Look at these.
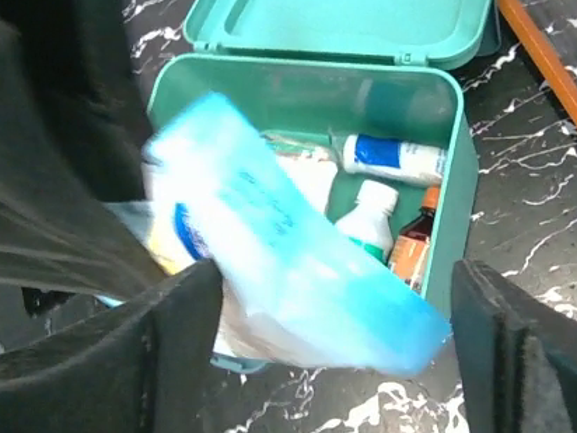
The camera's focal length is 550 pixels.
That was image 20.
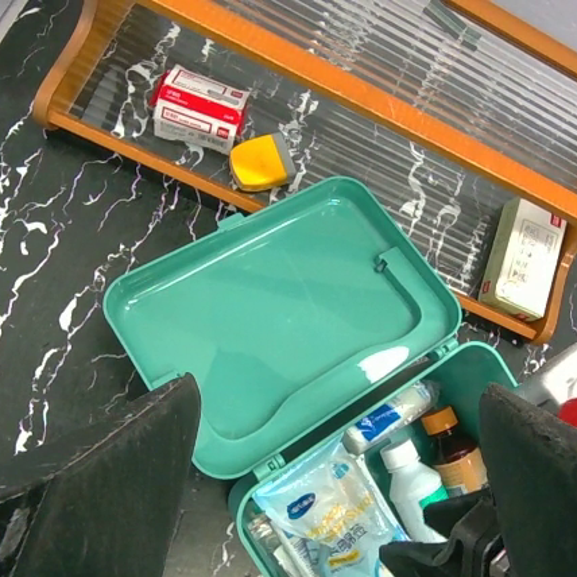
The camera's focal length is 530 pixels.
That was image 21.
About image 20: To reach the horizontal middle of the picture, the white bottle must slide left.
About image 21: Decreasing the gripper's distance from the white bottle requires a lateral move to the right.
